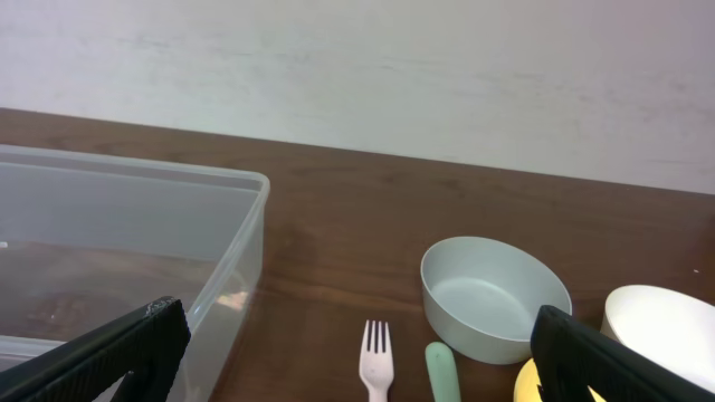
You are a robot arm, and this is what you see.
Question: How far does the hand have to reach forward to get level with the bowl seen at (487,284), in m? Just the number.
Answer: 0.220

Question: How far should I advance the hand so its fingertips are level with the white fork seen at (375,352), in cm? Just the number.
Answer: 13.8

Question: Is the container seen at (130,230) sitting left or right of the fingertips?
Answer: left

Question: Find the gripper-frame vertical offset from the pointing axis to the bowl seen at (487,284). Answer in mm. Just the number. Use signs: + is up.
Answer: -153

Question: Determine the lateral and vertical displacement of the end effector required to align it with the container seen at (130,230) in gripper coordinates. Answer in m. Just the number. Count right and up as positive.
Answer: (-0.221, -0.103)

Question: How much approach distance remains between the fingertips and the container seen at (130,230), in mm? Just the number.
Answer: 235

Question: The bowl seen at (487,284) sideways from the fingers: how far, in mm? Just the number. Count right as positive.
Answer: 130

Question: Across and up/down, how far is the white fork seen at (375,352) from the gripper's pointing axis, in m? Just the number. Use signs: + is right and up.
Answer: (0.016, -0.157)

